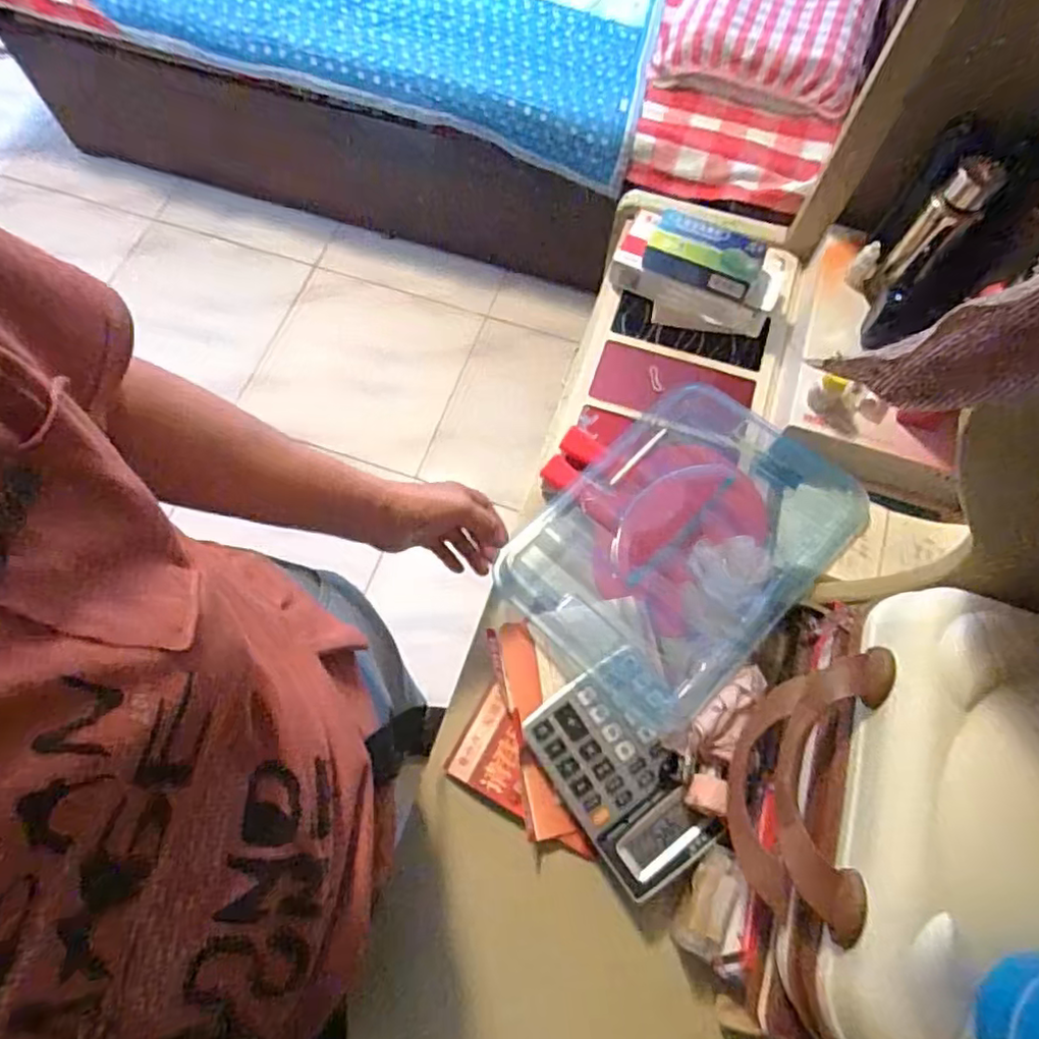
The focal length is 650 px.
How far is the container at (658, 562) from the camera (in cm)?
65.2
